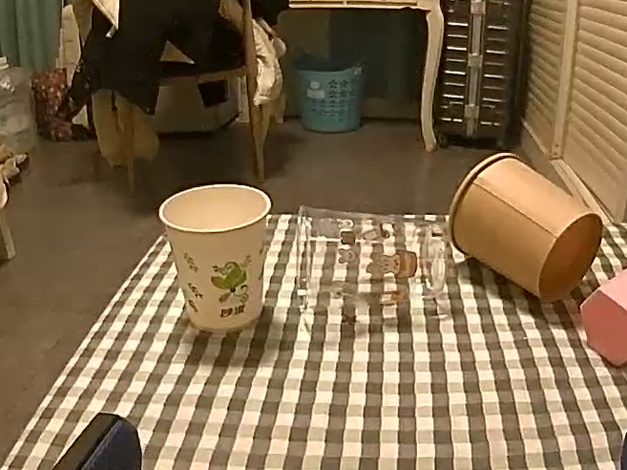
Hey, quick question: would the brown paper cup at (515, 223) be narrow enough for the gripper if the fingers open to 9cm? yes
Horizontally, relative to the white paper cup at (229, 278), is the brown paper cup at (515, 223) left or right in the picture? right
